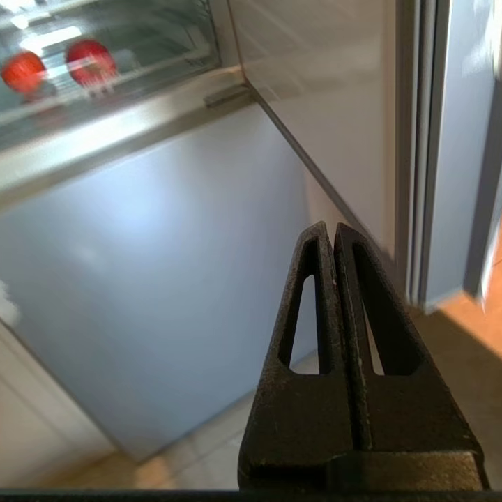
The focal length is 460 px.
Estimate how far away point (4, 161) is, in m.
0.706
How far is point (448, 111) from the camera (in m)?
0.285
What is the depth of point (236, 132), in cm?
81.6
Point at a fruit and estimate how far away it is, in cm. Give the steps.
Position in the image: (24, 72)
Endpoints: (10, 87), (39, 57)
Span in pixels = √((39 − 10)² + (87 − 57)²) = 42 px
True span ≈ 6.6 cm
Distance = focal length × true span ÷ span in pixels = 460 × 6.6 ÷ 42 = 72.3 cm
